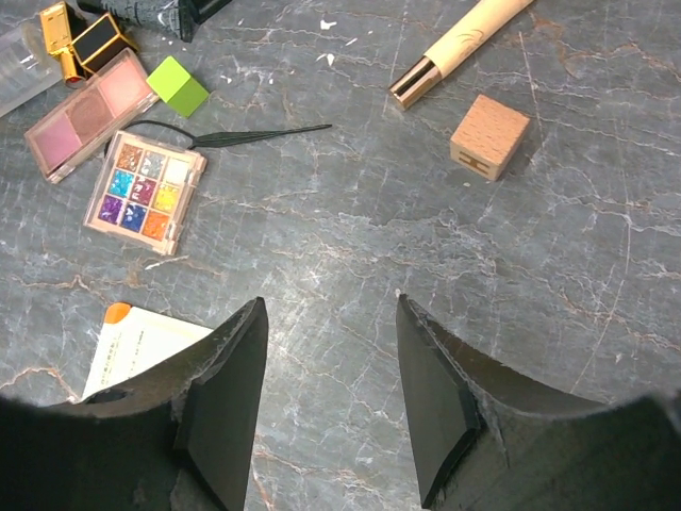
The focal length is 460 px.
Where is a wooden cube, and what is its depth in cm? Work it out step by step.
Pixel: (486, 137)
Edge pixels: (469, 168), (505, 106)
Apparent size = sqrt((505 - 469)^2 + (168 - 106)^2) = 72 px
Real size: about 3.6 cm
Depth = focal length * real size / apparent size = 460 * 3.6 / 72 = 23.0 cm
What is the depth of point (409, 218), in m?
0.273
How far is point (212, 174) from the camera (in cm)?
31.0
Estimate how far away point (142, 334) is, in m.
0.303
